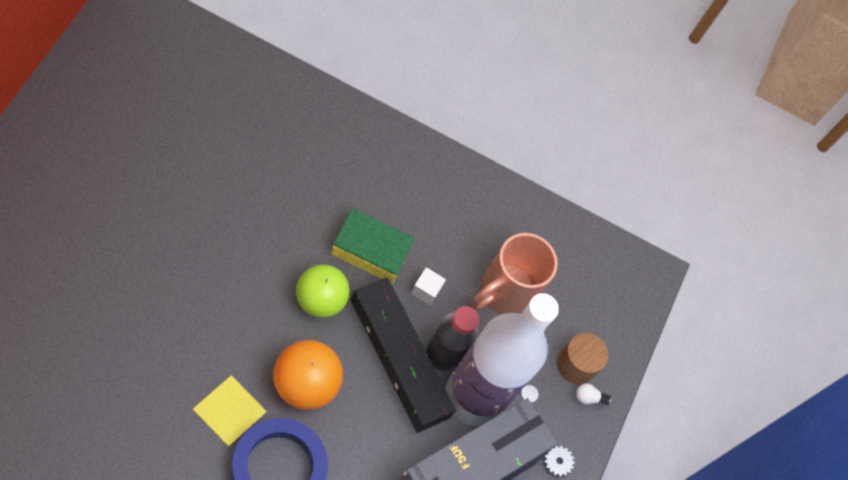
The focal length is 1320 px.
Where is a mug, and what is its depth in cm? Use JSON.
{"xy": [524, 267], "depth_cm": 169.5}
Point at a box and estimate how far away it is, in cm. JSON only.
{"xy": [402, 355], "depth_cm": 159.0}
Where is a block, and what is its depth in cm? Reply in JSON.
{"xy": [428, 286], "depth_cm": 164.2}
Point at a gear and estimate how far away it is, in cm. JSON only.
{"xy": [563, 460], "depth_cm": 160.0}
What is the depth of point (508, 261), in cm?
169.1
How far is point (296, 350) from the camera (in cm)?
153.0
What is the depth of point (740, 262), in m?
2.816
